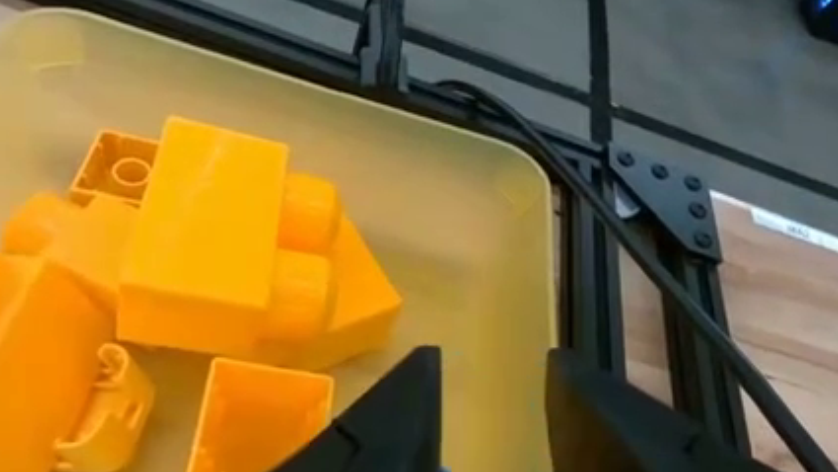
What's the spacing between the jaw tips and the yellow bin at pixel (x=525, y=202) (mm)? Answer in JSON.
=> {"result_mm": 146}
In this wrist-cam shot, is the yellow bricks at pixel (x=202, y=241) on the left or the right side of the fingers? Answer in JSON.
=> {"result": "left"}
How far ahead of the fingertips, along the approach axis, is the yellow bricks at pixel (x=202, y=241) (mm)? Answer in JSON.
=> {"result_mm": 71}
